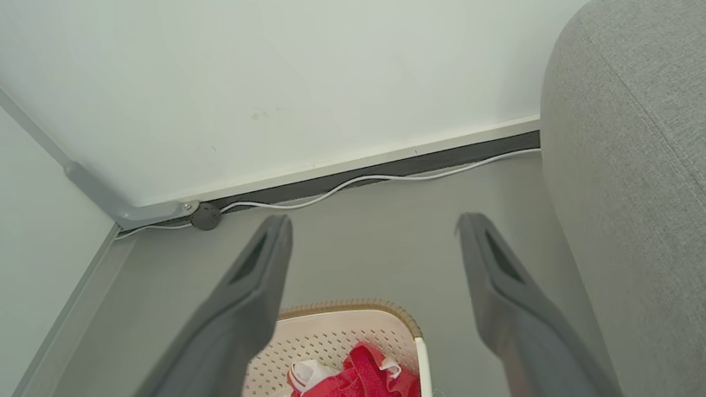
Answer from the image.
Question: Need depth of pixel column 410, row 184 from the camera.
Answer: The depth is 73.0 centimetres.

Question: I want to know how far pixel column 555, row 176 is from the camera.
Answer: Approximately 44.0 centimetres.

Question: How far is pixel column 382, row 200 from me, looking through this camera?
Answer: Pixel column 382, row 200 sits about 72.5 centimetres away.

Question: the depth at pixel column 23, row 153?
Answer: It's about 70.3 centimetres away.

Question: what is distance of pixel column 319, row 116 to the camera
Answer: Approximately 69.0 centimetres.

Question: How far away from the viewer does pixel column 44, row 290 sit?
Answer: Roughly 69.5 centimetres.

